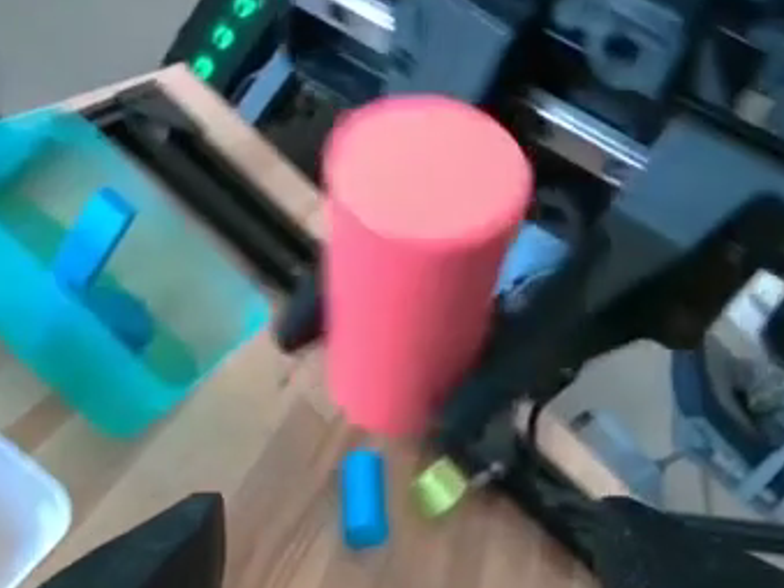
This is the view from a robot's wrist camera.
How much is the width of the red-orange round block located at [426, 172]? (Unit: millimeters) 32 millimeters.
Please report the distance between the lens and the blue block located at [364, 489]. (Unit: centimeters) 51.7 centimeters.
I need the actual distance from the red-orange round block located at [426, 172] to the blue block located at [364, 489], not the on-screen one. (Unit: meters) 0.407 meters.
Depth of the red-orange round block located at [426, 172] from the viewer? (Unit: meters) 0.123 meters.
